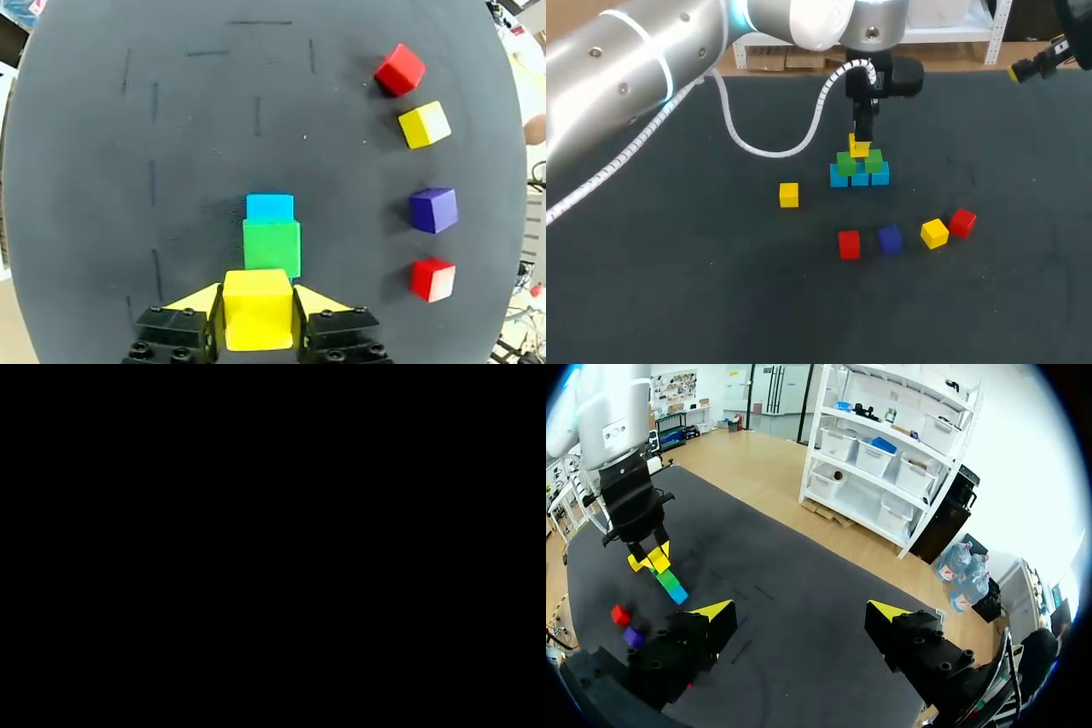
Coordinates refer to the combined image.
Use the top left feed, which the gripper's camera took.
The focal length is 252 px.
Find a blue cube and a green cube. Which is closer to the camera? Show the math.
Blue cube: pixel (269, 207), depth ≈ 15.8 cm
Green cube: pixel (271, 244), depth ≈ 13.0 cm
Compare the depths: 13.0 < 15.8
Answer: green cube
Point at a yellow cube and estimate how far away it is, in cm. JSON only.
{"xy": [257, 308], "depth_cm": 10.0}
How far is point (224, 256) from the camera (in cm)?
18.8
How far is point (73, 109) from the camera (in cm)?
18.3
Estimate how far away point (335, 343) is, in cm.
6.8
